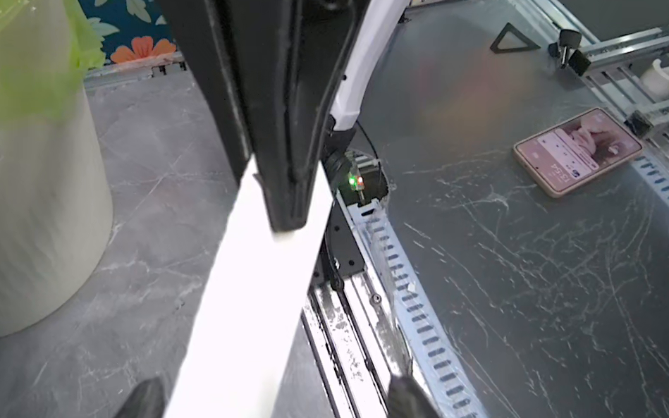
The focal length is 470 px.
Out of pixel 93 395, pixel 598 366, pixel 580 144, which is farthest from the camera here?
pixel 580 144

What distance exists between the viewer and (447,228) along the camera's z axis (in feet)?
1.88

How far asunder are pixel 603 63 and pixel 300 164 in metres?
0.75

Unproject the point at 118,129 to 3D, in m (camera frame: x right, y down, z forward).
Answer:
(-0.279, -0.096, 0.575)

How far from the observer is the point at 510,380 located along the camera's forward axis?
0.50 metres

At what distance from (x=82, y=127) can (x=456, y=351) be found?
15.74 inches

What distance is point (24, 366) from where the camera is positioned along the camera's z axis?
43.4 centimetres

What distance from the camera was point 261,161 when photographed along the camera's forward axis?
0.12m

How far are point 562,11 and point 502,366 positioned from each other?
0.60 m

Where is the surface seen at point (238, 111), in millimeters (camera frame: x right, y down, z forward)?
(-25, -23, 116)

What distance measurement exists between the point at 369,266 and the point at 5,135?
36.3cm

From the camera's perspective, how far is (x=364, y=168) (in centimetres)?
59.2

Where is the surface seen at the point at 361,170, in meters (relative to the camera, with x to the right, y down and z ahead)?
(0.030, -0.047, 0.590)

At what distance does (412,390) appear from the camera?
0.10 m

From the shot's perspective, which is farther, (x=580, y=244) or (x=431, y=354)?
(x=580, y=244)

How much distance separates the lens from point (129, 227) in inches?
20.24

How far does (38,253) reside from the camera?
0.38 m

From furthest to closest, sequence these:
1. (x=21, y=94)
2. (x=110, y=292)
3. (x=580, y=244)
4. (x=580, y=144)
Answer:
1. (x=580, y=144)
2. (x=580, y=244)
3. (x=110, y=292)
4. (x=21, y=94)

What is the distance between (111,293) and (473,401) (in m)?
0.36

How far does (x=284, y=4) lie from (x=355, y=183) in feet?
1.55

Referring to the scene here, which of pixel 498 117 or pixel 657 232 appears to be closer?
pixel 657 232

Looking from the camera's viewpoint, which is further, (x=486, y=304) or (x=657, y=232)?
(x=657, y=232)

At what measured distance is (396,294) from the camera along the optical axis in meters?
0.52
